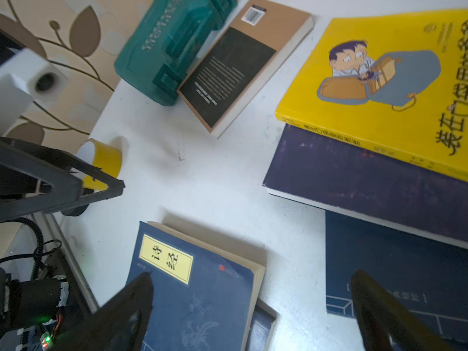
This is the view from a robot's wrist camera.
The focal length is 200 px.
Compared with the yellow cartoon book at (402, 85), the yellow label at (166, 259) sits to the left in the photo.
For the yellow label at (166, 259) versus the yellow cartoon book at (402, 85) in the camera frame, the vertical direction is down.
